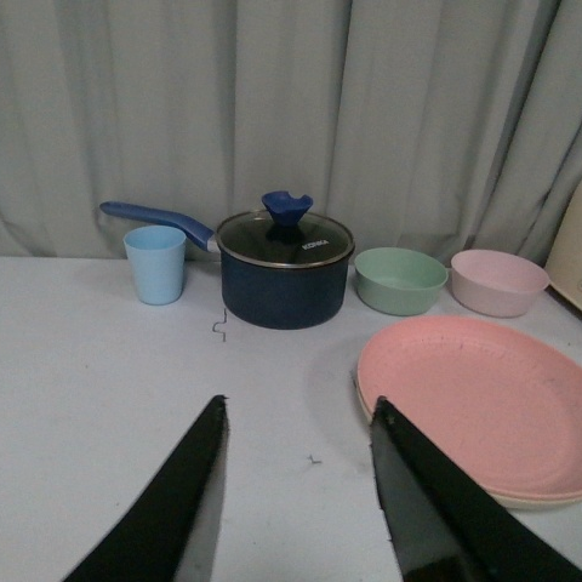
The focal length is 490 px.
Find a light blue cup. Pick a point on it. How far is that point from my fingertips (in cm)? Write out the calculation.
Where the fingertips would meet: pixel (288, 400), depth ~ 10.2 cm
Light blue cup: pixel (153, 247), depth ~ 62.9 cm
Forward = object depth - fingertip depth = 62.9 - 10.2 = 52.7 cm
Right of the fingertips ~ -12.9 cm
Down from the fingertips ~ -8.7 cm
Straight-line distance = sqrt(forward**2 + right**2 + down**2) = sqrt(52.7**2 + (-12.9)**2 + (-8.7)**2) = 54.9 cm
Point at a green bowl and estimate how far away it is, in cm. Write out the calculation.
Pixel: (387, 273)
Opposite edges: (357, 281), (445, 281)
Size in pixels = 445 - 357 = 88 px
Physical size ~ 11.2 cm
Depth = focal length * physical size / size in pixels = 490 * 11.2 / 88 = 62.4 cm
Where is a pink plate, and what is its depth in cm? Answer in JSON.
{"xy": [506, 405], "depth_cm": 46.4}
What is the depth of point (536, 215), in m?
0.67
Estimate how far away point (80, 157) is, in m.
0.62
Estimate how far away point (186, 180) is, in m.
0.64
